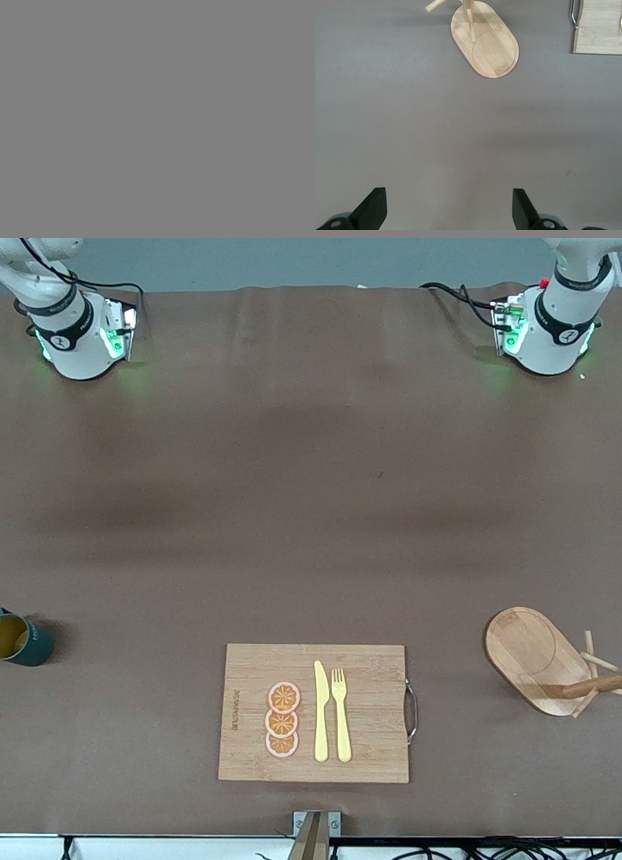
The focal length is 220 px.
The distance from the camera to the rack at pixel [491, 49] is 598 millimeters.
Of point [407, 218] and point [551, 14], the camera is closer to point [551, 14].
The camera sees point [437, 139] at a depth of 649 millimeters.
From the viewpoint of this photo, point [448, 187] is 677 millimeters away.
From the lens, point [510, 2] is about 587 millimeters away.
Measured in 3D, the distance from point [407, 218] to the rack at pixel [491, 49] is 596 millimeters.
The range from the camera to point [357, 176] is 664 millimeters.
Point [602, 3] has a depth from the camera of 578 millimeters.
